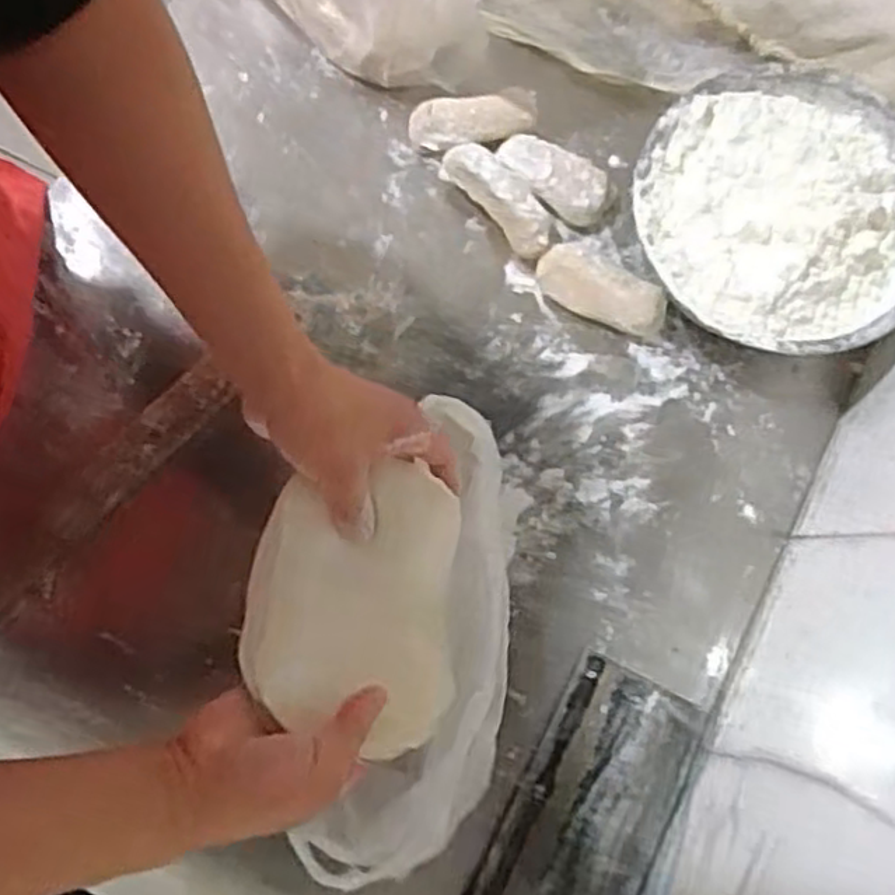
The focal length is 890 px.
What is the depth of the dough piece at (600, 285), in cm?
64.5
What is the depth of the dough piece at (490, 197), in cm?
65.7
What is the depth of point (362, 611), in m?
0.508
